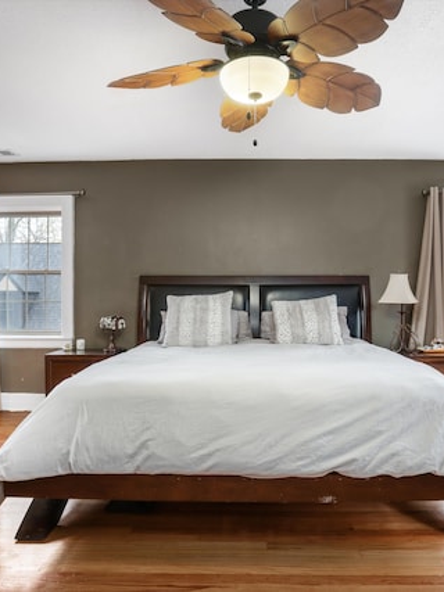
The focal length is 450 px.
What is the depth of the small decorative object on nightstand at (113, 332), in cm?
412.5
